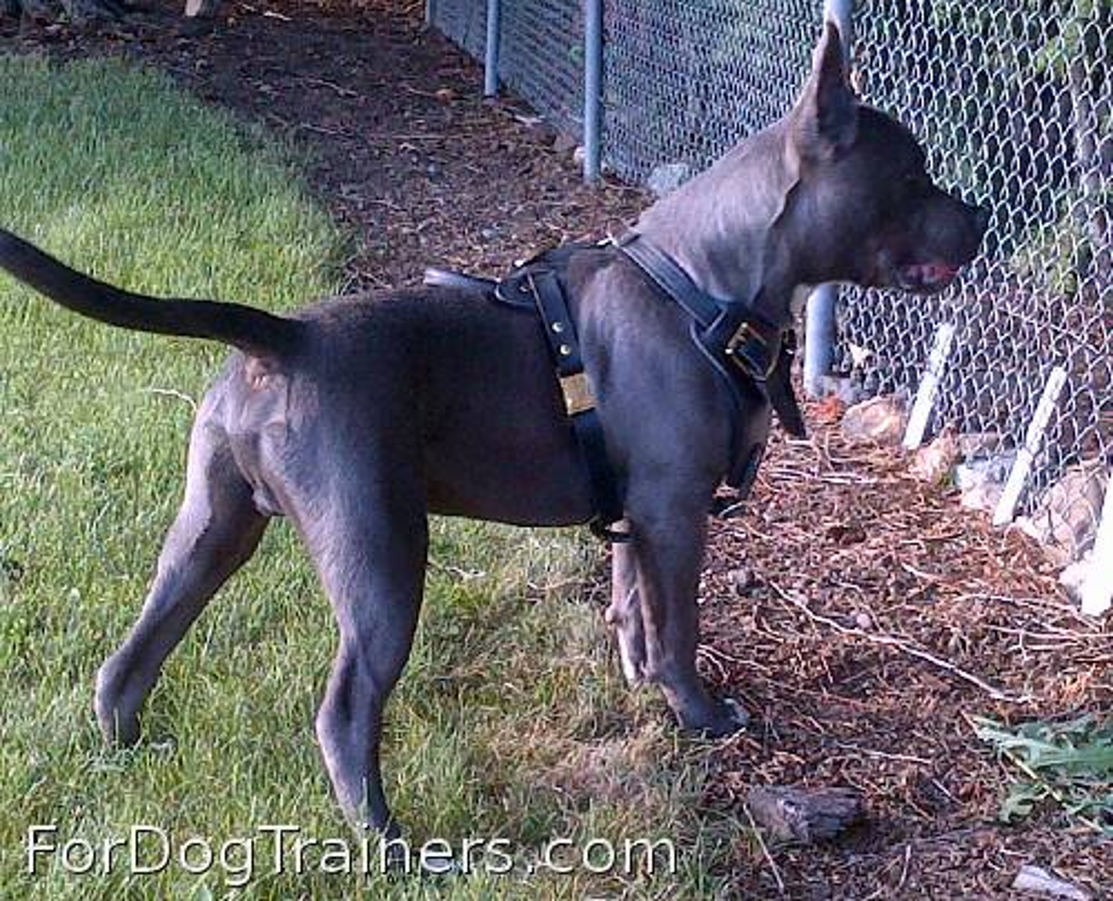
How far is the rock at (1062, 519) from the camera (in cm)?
466.4
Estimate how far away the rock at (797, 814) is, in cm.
343.6
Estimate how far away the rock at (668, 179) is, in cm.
768.8
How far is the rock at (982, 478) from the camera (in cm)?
499.6
